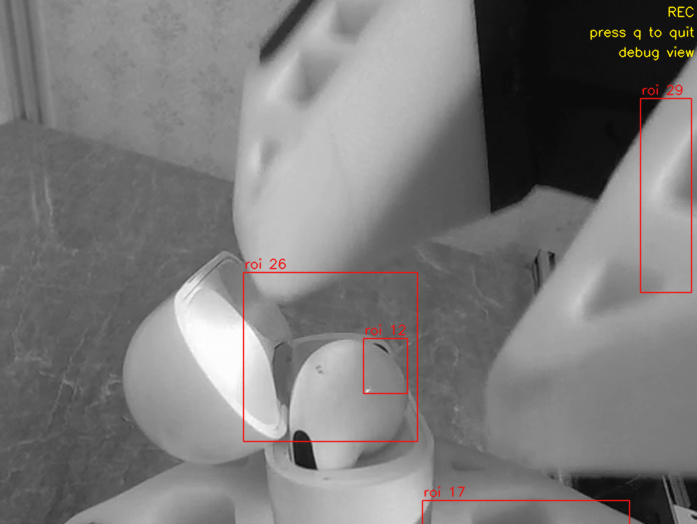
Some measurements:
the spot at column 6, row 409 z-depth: 38 centimetres
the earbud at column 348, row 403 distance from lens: 7 centimetres
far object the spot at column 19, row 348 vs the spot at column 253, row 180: The spot at column 19, row 348
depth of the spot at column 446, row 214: 11 centimetres
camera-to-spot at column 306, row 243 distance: 8 centimetres
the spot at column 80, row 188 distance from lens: 63 centimetres
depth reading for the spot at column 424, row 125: 9 centimetres
